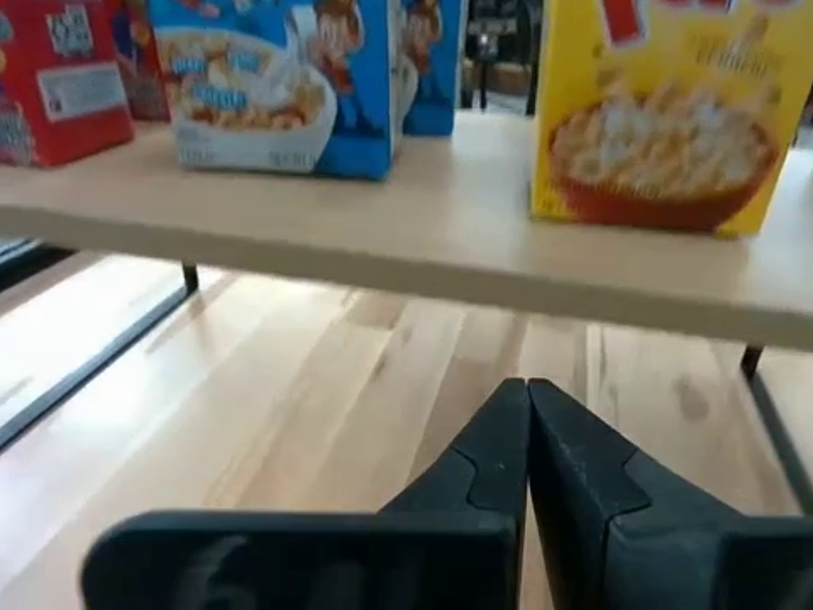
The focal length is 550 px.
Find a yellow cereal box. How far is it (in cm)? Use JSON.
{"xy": [678, 75], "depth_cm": 14.4}
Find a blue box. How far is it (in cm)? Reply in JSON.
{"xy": [419, 49], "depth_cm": 23.0}
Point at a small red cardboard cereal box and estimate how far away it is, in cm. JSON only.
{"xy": [132, 26], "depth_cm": 22.6}
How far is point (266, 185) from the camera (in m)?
0.18
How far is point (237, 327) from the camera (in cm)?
37.1
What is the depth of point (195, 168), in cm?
18.6
